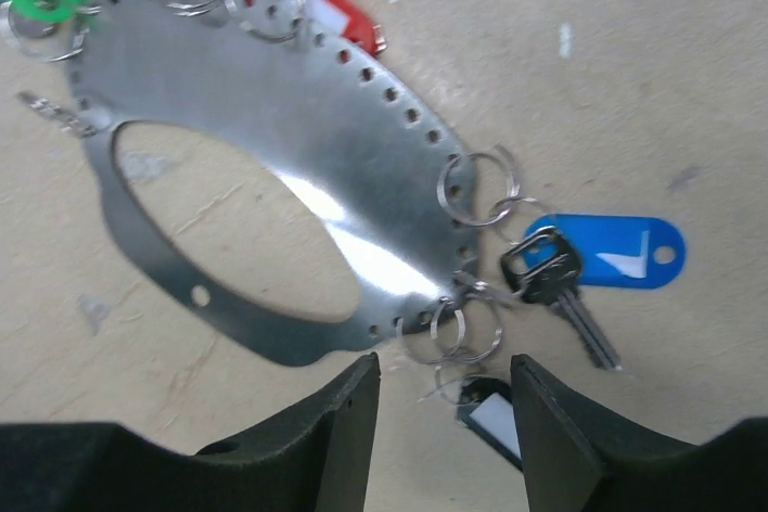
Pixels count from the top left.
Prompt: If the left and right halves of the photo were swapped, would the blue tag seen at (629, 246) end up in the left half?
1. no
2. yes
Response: 2

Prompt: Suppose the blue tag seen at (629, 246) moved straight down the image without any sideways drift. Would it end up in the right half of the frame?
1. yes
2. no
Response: 1

